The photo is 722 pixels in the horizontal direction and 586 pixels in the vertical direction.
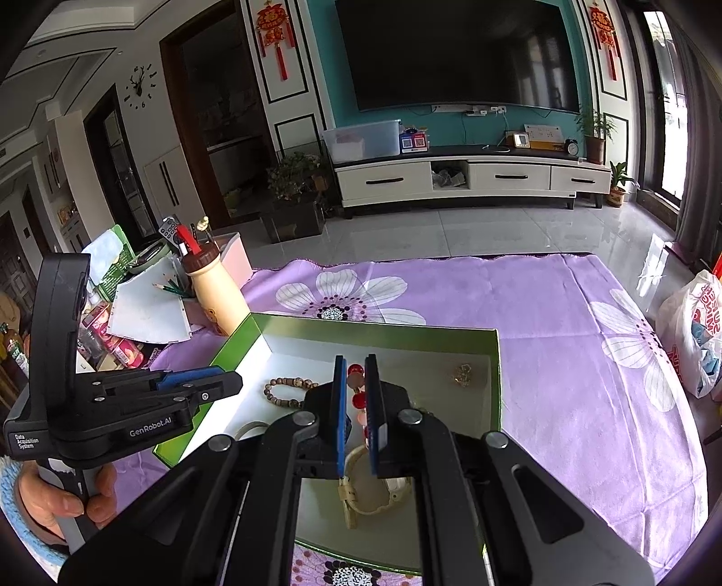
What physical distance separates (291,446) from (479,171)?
181.9cm

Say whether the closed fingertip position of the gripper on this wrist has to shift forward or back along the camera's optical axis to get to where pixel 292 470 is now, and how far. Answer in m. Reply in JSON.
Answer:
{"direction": "back", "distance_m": 0.070}

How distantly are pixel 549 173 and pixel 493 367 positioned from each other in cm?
184.5

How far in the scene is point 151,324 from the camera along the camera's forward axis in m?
0.363

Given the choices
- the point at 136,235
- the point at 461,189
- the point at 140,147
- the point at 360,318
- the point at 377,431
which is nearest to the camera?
the point at 377,431

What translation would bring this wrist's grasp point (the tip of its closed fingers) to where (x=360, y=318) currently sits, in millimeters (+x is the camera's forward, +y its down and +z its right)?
(261, -1, 4)

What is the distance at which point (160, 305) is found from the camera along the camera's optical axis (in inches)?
15.61

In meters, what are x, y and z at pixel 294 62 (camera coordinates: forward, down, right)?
(1.433, -1.638, -0.446)

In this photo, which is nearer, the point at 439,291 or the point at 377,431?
the point at 377,431

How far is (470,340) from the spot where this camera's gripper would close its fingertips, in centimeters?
15.3

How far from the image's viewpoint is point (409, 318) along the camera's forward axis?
1.208 ft

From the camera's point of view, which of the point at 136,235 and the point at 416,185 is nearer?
the point at 416,185

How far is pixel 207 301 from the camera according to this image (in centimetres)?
37.2

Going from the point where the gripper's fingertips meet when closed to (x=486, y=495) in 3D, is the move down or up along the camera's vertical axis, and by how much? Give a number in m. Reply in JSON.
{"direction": "down", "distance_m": 0.018}

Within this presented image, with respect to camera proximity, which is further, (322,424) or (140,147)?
(140,147)

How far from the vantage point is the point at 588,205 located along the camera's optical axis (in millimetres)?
1513

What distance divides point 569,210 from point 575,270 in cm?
168.9

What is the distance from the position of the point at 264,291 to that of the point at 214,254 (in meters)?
0.151

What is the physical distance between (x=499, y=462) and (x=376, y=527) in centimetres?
18.5

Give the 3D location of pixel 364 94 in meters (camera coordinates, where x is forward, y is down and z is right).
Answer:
(1.524, -1.337, 0.049)

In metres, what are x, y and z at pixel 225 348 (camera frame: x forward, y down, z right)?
(0.278, 0.061, -0.145)

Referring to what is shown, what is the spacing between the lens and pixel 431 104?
1.515 m

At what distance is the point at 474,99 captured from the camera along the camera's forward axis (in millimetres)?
1421

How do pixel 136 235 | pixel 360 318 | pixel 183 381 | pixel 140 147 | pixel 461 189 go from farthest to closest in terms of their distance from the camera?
pixel 136 235 > pixel 140 147 > pixel 461 189 > pixel 360 318 > pixel 183 381

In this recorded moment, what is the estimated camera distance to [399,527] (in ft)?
0.536

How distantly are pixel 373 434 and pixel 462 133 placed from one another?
2082 mm

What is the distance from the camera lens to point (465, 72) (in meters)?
1.313
